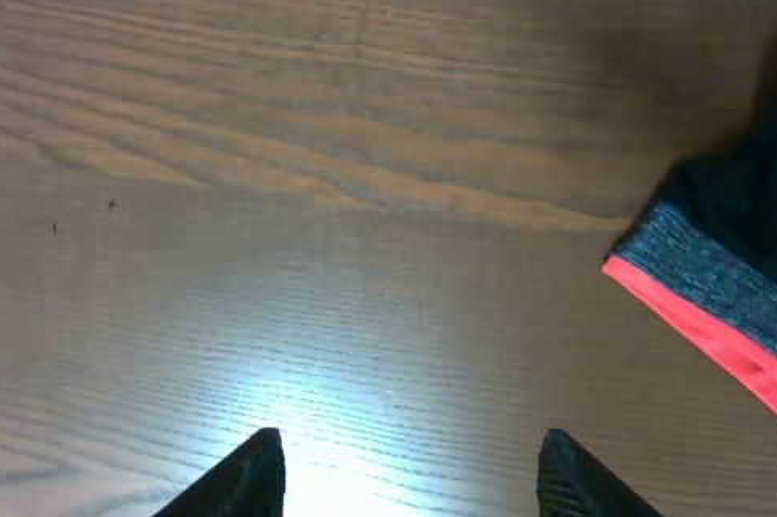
I want to know the distance between the gripper fingertips and the hemmed pink cloth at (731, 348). Answer in inches. Roughly is fine. Answer: 10
